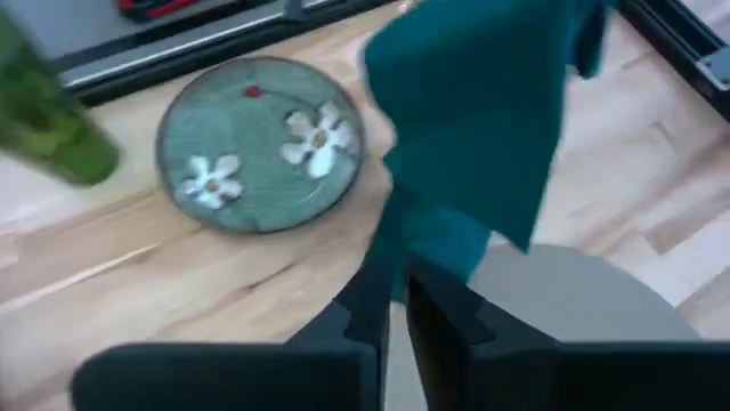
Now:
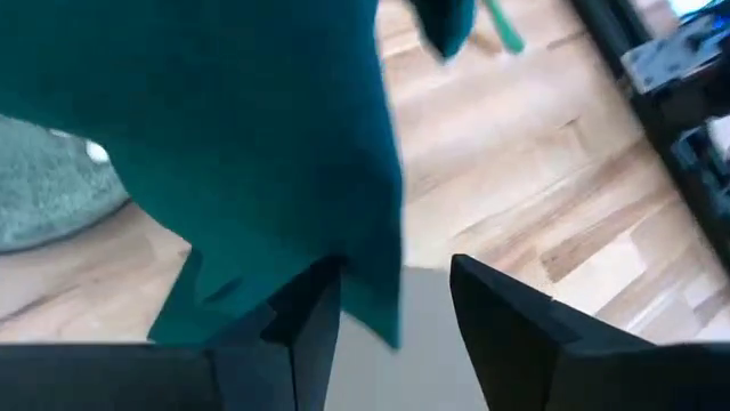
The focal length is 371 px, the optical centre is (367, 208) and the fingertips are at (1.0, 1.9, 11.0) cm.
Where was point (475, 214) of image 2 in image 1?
[581, 200]
